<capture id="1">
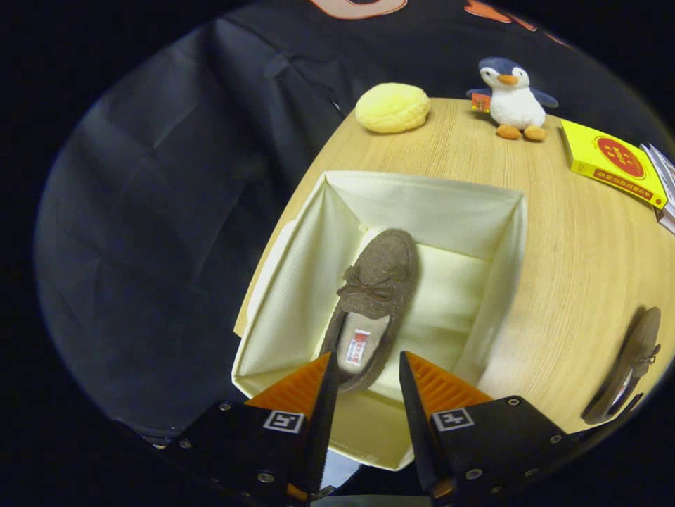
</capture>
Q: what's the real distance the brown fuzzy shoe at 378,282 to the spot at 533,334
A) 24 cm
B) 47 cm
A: A)
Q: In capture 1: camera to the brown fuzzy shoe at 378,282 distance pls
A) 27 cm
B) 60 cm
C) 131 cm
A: A)
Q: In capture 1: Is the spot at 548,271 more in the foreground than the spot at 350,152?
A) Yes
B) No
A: A)
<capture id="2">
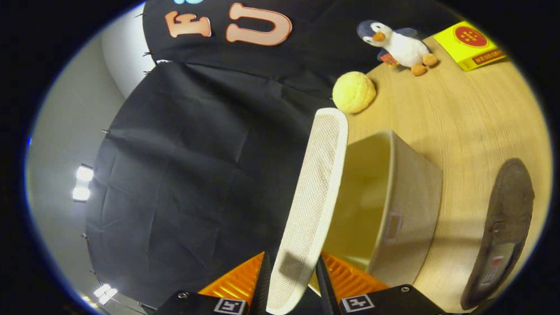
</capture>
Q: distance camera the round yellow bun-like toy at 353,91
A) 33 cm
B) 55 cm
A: B)
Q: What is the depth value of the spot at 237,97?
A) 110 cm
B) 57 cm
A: A)
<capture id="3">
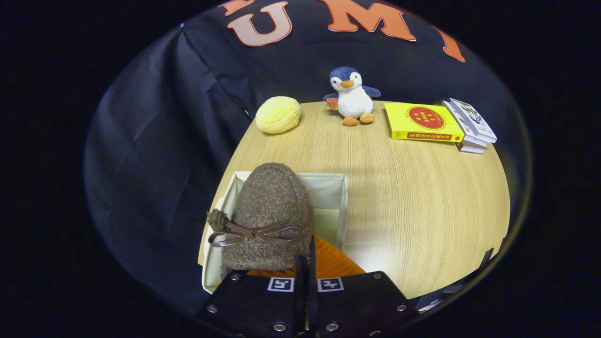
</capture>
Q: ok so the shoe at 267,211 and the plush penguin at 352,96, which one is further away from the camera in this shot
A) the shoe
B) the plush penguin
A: B)
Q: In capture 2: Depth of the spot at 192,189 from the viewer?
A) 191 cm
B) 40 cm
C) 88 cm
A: C)
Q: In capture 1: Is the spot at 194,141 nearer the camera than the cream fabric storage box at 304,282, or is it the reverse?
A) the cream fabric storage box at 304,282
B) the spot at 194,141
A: A)
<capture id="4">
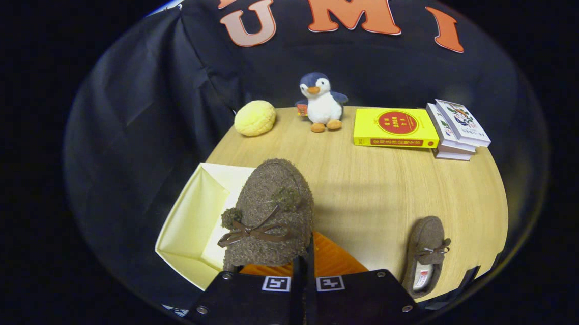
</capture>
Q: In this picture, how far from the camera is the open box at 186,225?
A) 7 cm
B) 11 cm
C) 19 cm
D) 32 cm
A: D)
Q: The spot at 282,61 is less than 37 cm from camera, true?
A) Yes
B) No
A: B)
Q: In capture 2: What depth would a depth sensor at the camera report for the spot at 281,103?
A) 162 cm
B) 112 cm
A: B)
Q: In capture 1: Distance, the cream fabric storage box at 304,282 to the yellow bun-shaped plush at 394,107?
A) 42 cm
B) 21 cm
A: A)
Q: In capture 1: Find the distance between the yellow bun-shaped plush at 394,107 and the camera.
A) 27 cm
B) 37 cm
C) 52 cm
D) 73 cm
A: B)
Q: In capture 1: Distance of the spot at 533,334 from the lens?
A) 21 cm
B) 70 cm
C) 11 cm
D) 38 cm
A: A)
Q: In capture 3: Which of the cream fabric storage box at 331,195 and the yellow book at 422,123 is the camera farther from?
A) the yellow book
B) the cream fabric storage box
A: A)
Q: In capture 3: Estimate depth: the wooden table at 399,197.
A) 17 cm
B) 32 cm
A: B)
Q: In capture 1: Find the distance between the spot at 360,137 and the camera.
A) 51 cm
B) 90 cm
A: A)
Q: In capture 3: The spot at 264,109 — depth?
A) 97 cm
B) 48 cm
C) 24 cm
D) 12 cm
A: B)
